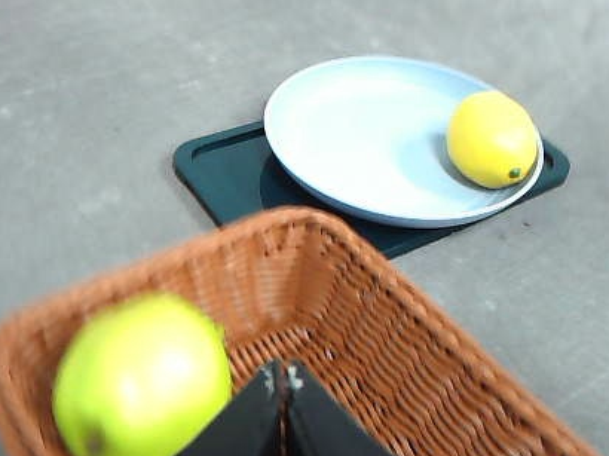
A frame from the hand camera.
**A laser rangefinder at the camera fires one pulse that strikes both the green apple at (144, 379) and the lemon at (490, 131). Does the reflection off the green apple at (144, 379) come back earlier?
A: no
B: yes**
B

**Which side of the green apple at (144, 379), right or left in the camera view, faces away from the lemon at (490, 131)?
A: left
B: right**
A

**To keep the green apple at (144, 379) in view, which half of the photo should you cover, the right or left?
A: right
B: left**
A

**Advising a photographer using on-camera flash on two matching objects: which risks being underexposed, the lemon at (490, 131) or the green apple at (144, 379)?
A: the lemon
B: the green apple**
A

